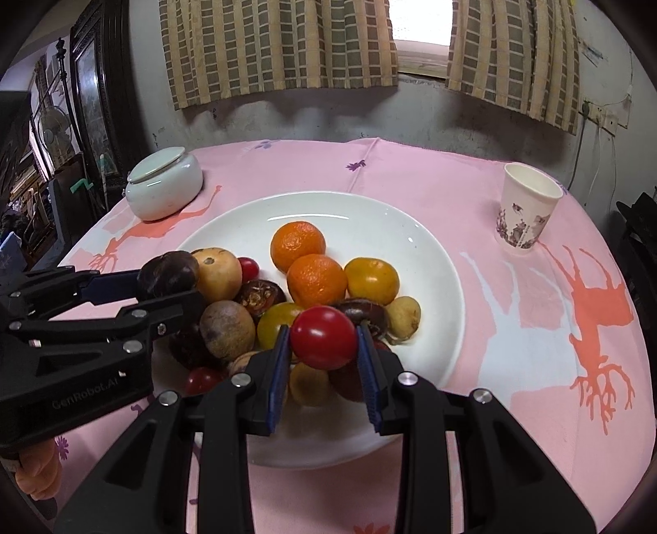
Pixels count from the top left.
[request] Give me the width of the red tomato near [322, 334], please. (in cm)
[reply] 3.0 cm
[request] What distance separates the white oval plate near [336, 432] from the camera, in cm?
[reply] 12.5 cm
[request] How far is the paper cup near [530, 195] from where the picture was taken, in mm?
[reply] 172 mm
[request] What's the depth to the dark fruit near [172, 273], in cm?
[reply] 12.2 cm
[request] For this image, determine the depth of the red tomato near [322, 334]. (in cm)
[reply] 10.6 cm
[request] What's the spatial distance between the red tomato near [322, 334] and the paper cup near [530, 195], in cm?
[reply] 22.6 cm
